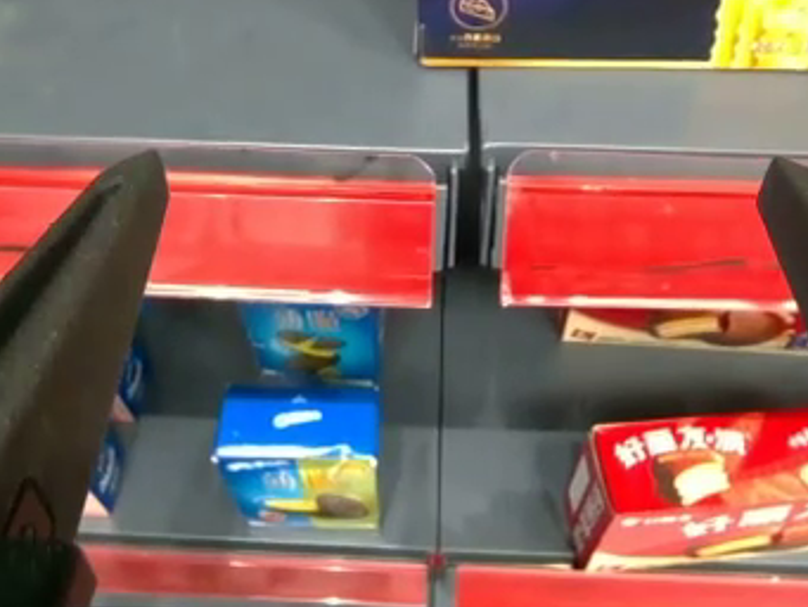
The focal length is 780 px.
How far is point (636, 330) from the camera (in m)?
0.614
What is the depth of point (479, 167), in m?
0.225
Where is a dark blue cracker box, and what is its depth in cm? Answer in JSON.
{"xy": [299, 432], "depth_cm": 45.0}
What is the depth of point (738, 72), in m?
0.237
